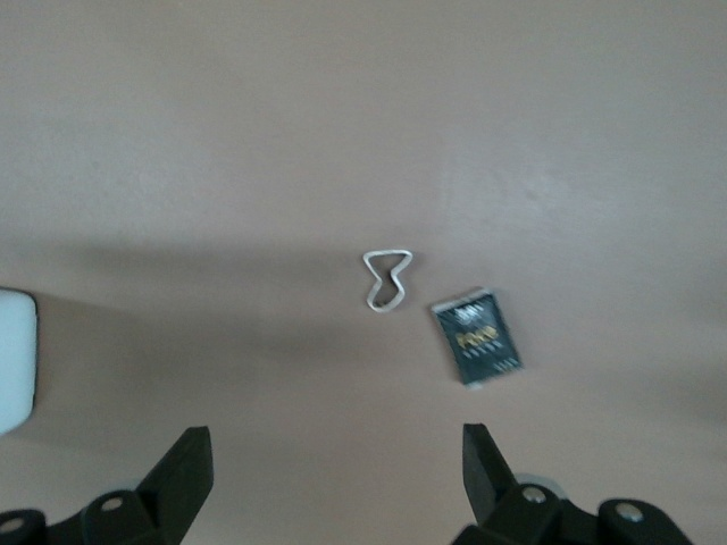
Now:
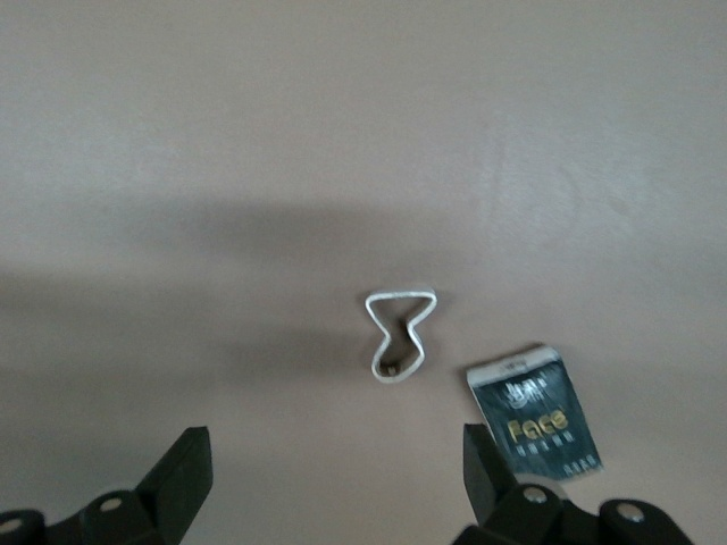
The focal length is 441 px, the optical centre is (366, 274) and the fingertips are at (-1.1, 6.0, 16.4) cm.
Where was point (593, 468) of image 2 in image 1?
[515, 367]
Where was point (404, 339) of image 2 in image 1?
[391, 284]
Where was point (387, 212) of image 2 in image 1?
[379, 199]
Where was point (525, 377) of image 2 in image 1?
[469, 305]
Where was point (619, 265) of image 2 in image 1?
[533, 233]
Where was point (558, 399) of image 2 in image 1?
[491, 319]
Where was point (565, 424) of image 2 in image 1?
[496, 335]
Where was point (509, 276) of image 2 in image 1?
[460, 241]
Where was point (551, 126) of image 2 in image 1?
[485, 144]
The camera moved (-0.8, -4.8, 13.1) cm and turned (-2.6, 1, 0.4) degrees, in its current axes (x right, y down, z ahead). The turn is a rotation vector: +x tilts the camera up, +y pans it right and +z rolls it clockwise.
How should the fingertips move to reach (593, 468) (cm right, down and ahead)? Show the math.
In image 1: (515, 367)
Lens distortion: small
Corrected for the turn = (515, 367) rotated by (2.6, -1, -0.4) degrees = (506, 345)
Disparity in y = 345 - 468 = -123 px
Pixels from centre = 345 - 274 = 71 px
Depth = (focal length * move down - pixels from centre * move ahead) / disparity = (441 * (-4.8) - 71 * 13.1) / (-123) = (-2116.8 - 930.1) / (-123) = -3046.9 / (-123) = 24.8 cm
Right of the camera ≈ 12.9 cm
Down from the camera ≈ 11.1 cm
Offset = (right, down, depth) - fingertips = (12.9, 11.1, 24.8) - (-1.1, 6.0, 16.4) = (14.0, 5.1, 8.4) cm
If I closed now, would that point be between the fingertips? no
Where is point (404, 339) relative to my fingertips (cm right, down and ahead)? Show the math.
In image 1: (391, 284)
Lens distortion: small
Corrected for the turn = (391, 284) rotated by (2.6, -1, -0.4) degrees = (383, 264)
Disparity in y = 264 - 339 = -75 px
Pixels from centre = 264 - 274 = -10 px
Depth = (focal length * move down - pixels from centre * move ahead) / disparity = (441 * (-4.8) - (-10) * 13.1) / (-75) = (-2116.8 - (-131)) / (-75) = -1985.8 / (-75) = 26.5 cm
Right of the camera = (x - centre x) * depth / focal length = (404 - 366) * 26.5 / 441 = 2.3 cm
Down from the camera = (y - centre y) * depth / focal length = (339 - 274) * 26.5 / 441 = 3.9 cm
Offset = (right, down, depth) - fingertips = (2.3, 3.9, 26.5) - (-1.1, 6.0, 16.4) = (3.4, -2.1, 10.1) cm
If I closed now, would that point be between the fingertips? no
